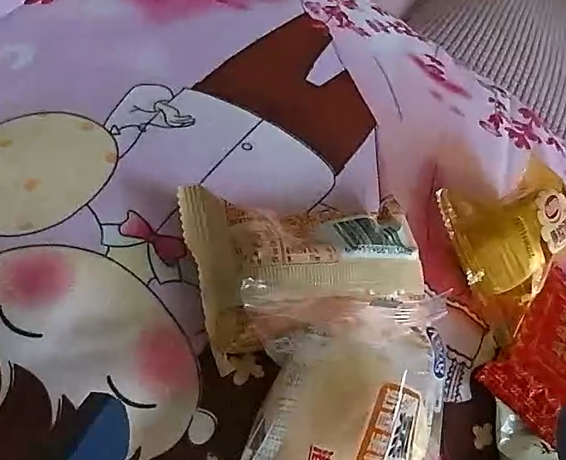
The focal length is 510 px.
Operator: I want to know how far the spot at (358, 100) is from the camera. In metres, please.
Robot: 0.276 metres
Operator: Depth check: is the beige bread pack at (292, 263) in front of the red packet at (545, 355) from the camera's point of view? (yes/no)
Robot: Yes
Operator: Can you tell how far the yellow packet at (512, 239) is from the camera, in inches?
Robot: 8.5 inches
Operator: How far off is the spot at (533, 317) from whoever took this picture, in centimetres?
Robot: 23.1 centimetres
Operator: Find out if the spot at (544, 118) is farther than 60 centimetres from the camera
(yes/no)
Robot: No
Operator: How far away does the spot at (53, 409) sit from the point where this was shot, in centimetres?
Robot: 14.9 centimetres
